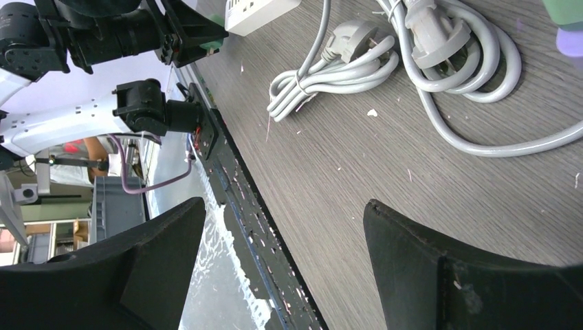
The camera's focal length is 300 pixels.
Operator: To measure how far the plug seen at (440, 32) is from the gripper, holding the tape's zero end at the plug, which way would the tape run as seen from the camera, right or left?
Robot: left
Operator: Compared with the spot now at the image centre, does the plug slip out of the picture earlier or later when the camera turns left?
Robot: earlier
Operator: If the gripper and the white power strip were listed in the camera's left-to-right order, would the white power strip come first?
Robot: yes
Operator: To touch the plug, would the camera have to travel farther than the white power strip is from it?
Robot: no
Operator: Is the claim 'the plug is nearer the camera than the white power strip' false?
Robot: no
